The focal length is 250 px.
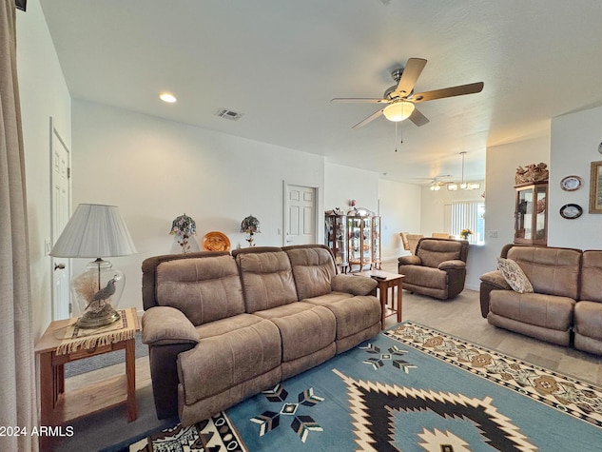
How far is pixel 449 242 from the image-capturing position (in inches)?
183

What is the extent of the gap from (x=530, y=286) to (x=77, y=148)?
5.63m

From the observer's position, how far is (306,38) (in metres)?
1.97

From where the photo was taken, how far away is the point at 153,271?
209cm

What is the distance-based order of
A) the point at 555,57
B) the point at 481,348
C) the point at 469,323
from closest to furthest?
the point at 555,57
the point at 481,348
the point at 469,323

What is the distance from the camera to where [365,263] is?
6674mm

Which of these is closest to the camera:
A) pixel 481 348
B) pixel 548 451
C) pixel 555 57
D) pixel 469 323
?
pixel 548 451

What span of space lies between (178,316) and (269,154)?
347cm

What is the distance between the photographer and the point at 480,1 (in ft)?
5.33

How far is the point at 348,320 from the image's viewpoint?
2.41 metres

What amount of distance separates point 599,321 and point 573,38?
8.06ft

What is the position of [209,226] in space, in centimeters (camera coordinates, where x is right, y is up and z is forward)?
(-143, 0, 400)

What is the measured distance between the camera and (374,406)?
1773 mm

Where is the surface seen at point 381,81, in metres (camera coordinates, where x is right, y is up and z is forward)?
(0.81, 1.46, 2.56)

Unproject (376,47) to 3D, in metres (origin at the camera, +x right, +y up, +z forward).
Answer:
(0.61, 1.44, 2.05)

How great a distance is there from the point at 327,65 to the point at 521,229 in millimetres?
4343

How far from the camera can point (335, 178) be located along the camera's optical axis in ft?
21.3

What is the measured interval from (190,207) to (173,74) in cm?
185

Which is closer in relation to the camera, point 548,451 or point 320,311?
point 548,451

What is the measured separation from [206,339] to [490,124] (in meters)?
4.48

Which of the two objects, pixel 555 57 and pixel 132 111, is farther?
pixel 132 111

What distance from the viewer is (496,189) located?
4.66 metres

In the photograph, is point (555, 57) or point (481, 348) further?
point (481, 348)
